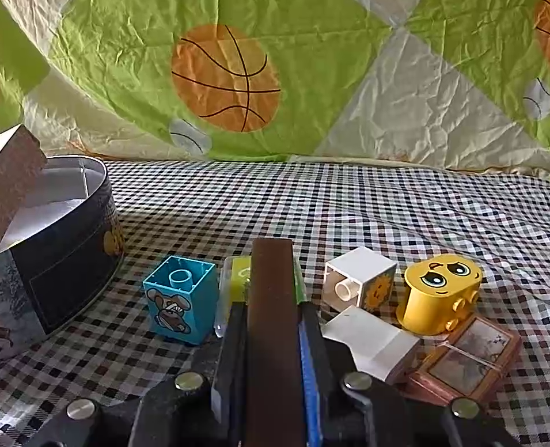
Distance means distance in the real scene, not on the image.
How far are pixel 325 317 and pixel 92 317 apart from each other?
6.18 inches

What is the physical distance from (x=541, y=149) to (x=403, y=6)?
0.315m

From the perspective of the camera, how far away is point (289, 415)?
0.260ft

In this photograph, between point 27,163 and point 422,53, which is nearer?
point 27,163

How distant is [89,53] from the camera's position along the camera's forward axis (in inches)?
17.63

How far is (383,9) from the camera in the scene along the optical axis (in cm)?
40.1

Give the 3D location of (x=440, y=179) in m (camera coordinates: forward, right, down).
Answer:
(0.458, 0.233, -0.062)

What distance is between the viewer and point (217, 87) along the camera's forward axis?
0.466 m

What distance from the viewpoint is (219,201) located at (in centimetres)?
39.6

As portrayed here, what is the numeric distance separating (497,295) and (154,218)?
0.332 metres

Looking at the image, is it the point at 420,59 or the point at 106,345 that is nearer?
the point at 106,345

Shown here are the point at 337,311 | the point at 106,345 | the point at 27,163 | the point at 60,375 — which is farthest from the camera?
the point at 337,311

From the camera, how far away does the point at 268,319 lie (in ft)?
0.349

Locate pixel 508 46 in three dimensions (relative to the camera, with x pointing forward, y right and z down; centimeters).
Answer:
(39.6, 35.2, -26.4)

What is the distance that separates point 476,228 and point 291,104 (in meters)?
0.292

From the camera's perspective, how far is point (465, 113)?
451 mm

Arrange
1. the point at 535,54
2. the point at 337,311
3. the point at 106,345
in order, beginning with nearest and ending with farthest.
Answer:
1. the point at 106,345
2. the point at 337,311
3. the point at 535,54

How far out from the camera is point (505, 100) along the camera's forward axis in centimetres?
43.1

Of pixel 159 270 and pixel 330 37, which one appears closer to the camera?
pixel 159 270

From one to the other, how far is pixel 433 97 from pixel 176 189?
37.8cm

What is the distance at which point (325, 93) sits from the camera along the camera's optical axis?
0.463 m

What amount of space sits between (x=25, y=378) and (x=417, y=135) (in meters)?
0.529

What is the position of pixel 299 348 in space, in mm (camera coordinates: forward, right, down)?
(97, 7, 36)
